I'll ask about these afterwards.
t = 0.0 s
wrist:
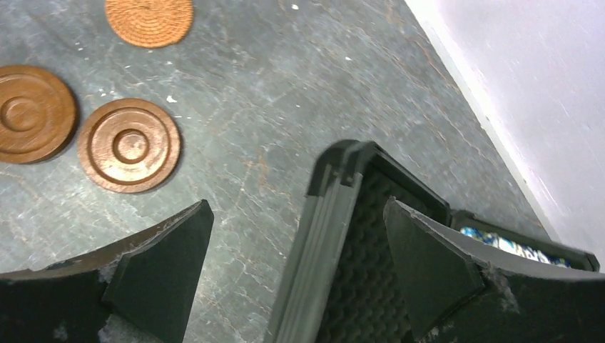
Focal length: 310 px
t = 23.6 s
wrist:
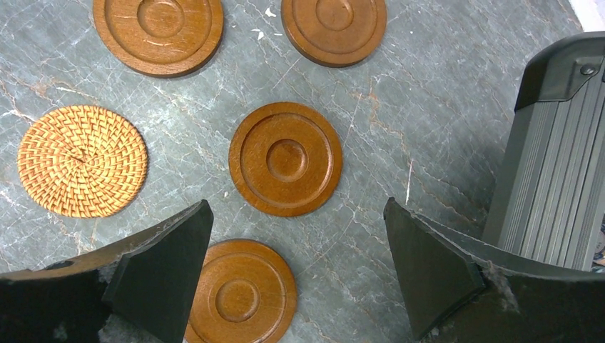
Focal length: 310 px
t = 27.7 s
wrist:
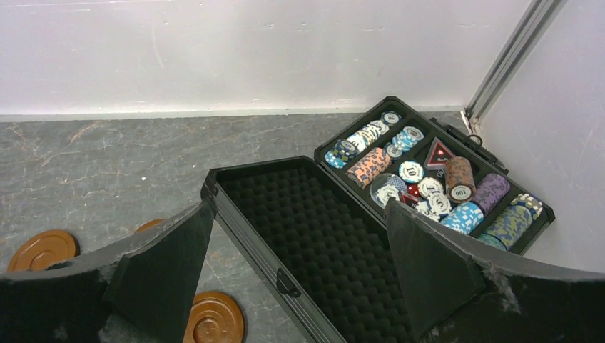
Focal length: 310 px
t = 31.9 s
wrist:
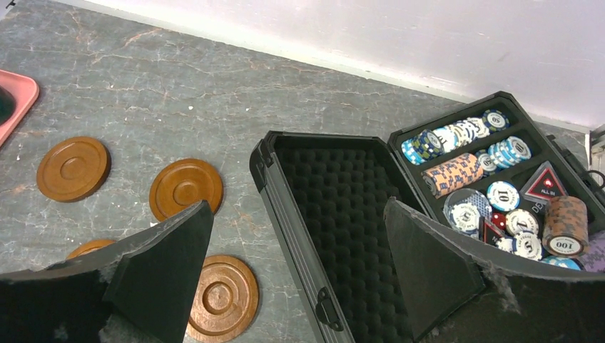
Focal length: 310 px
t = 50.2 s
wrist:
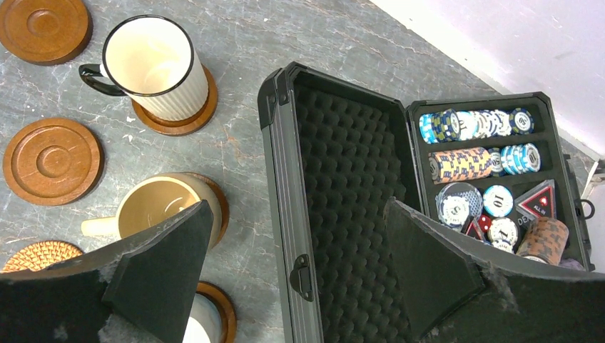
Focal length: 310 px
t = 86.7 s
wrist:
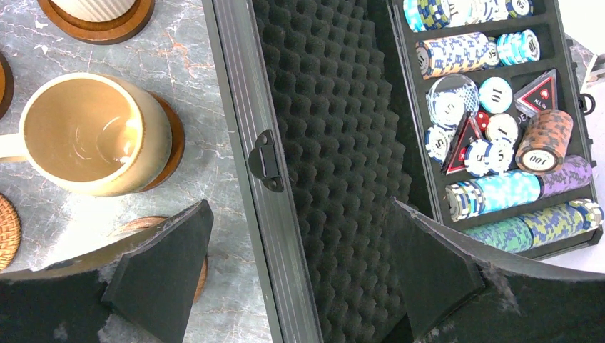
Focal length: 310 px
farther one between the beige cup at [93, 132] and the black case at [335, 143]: beige cup
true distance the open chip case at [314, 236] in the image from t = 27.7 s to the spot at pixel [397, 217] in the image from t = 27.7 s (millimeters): 282
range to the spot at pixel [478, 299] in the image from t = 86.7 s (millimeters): 73
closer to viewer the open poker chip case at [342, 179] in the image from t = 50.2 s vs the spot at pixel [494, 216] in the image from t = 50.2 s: open poker chip case at [342, 179] in the image from t = 50.2 s
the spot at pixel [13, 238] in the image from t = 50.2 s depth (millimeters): 369
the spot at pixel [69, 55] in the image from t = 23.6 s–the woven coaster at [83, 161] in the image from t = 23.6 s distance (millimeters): 94
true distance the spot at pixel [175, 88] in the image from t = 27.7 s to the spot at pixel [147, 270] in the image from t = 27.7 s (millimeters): 618
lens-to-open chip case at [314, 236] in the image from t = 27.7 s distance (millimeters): 405
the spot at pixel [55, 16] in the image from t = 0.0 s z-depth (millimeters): 360
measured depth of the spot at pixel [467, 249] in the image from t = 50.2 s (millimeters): 86
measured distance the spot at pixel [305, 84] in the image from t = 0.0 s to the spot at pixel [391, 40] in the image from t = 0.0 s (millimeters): 140
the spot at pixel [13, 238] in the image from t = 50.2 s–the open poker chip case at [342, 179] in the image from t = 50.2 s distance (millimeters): 399
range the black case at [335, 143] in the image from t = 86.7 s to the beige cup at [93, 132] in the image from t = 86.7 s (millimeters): 225
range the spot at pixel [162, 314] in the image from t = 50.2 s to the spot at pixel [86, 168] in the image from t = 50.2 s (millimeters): 365
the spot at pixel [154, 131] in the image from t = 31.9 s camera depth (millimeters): 511
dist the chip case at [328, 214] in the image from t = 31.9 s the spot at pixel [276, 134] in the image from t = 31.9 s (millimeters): 98
